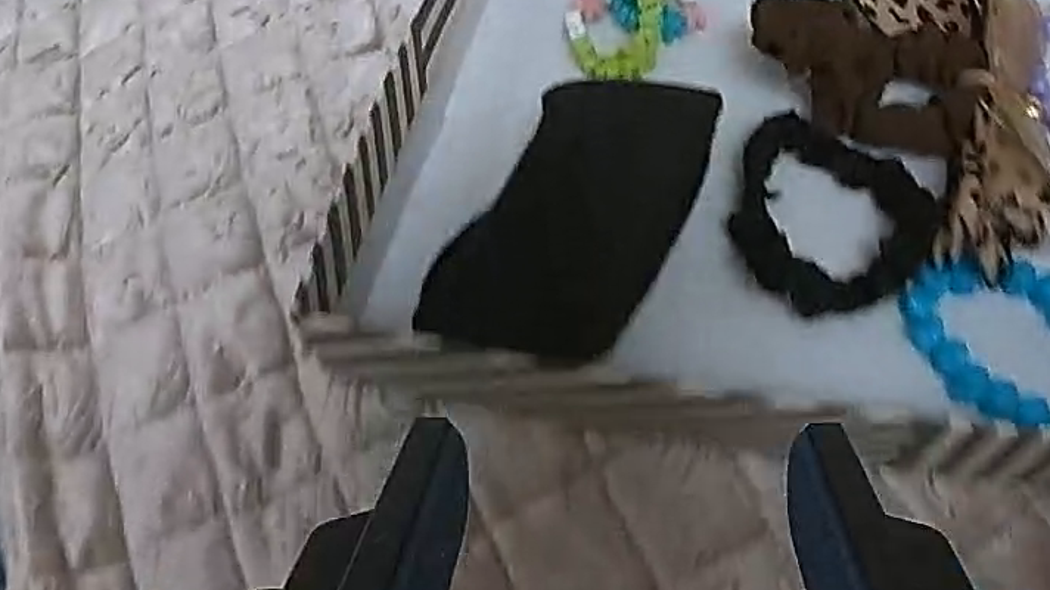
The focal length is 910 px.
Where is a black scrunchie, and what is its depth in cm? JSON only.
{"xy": [909, 208], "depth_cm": 25.1}
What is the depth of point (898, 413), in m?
0.188
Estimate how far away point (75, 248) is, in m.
0.257
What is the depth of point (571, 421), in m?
0.222
